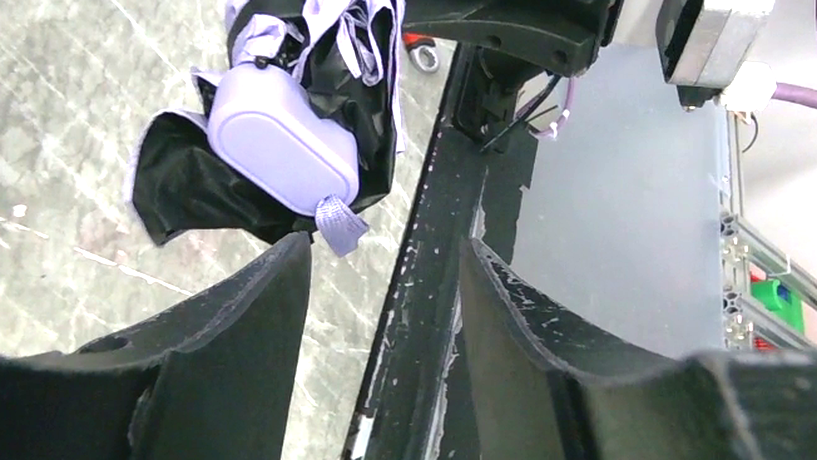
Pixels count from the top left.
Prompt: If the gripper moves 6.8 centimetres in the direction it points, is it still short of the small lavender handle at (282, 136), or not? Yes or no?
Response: No

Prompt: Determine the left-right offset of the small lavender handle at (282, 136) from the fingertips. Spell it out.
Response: Three centimetres left

